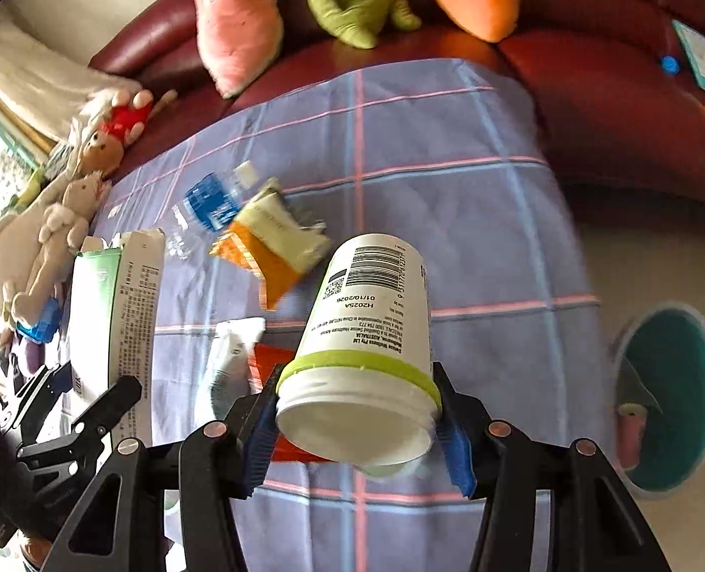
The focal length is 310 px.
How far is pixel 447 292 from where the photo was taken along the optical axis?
247mm

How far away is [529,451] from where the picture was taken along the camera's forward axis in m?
0.06

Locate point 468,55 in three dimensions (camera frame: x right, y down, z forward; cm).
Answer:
(24.7, -50.2, 49.3)

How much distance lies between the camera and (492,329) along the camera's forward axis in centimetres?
22.3

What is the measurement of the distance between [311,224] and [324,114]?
0.666 feet

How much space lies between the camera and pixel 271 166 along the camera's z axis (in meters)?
0.38

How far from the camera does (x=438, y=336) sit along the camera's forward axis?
0.24 meters

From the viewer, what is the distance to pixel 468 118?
12.47 inches

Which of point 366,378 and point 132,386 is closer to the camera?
point 366,378

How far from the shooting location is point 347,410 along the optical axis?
0.08m

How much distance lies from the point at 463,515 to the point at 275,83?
852 mm

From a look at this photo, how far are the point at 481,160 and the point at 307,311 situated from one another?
23.7 centimetres

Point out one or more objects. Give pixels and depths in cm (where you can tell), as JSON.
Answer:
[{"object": "white sachet", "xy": [228, 367], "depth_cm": 24.8}, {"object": "orange snack bag", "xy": [268, 252], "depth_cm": 26.7}, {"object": "round teal bin", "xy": [669, 402]}, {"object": "red wrapper", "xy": [273, 362]}, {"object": "white pill bottle", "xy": [368, 322], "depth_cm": 9.3}, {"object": "clear water bottle", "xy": [213, 202]}]

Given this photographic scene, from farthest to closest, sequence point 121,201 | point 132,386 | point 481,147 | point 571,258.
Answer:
point 121,201 → point 481,147 → point 571,258 → point 132,386

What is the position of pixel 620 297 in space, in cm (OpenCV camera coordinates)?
(66.4, 2.2, 54.7)

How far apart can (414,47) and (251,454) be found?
0.75 m

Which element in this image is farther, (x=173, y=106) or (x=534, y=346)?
(x=173, y=106)

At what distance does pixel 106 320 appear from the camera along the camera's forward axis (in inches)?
5.34
